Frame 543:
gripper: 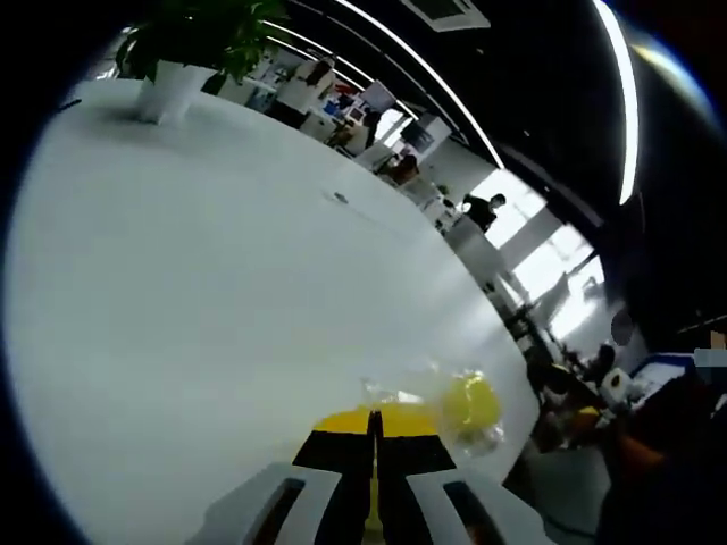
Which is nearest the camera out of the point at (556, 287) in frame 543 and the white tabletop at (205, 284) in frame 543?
white tabletop at (205, 284) in frame 543
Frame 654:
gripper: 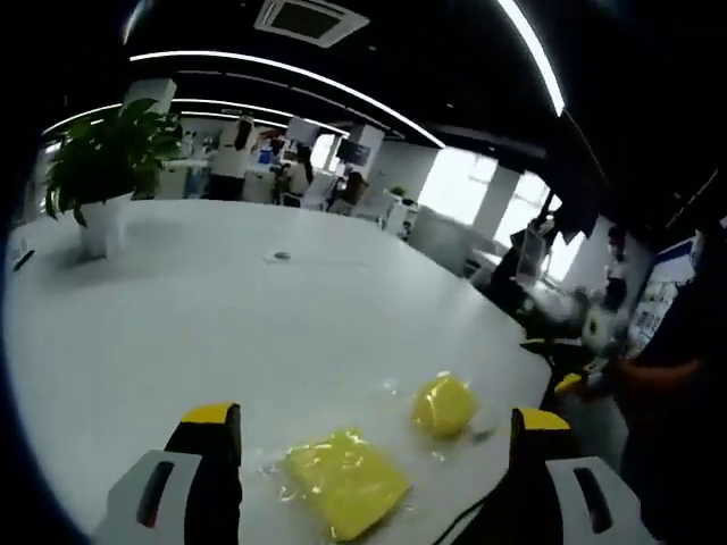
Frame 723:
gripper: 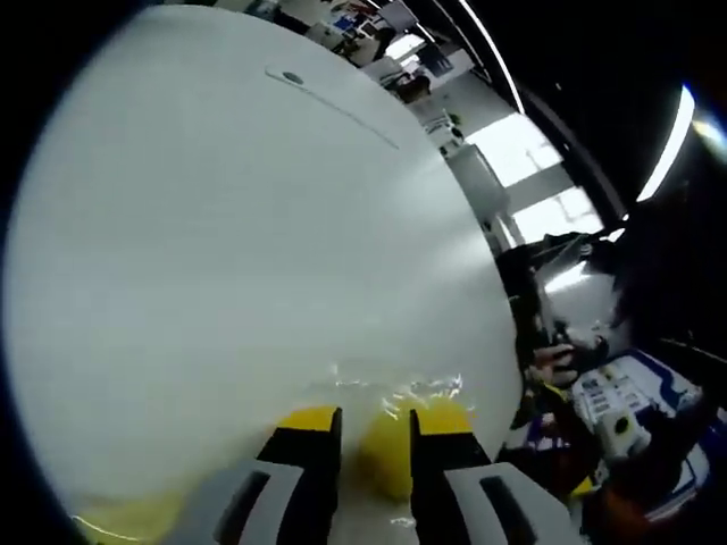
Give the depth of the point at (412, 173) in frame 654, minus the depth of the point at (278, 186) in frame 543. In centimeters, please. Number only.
486.2
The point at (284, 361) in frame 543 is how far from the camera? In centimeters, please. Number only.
16.9
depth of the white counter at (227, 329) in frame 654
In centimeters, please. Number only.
28.0
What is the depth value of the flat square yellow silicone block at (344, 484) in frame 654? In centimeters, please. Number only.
14.1
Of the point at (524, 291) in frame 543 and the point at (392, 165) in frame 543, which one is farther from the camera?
point at (524, 291) in frame 543
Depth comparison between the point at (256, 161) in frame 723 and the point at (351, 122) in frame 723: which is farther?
point at (351, 122) in frame 723
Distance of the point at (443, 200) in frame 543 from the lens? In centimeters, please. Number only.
401.8
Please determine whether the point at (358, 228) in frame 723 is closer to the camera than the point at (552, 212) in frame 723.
yes
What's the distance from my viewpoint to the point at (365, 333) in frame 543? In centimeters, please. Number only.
25.8
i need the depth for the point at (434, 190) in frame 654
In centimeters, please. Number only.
491.9
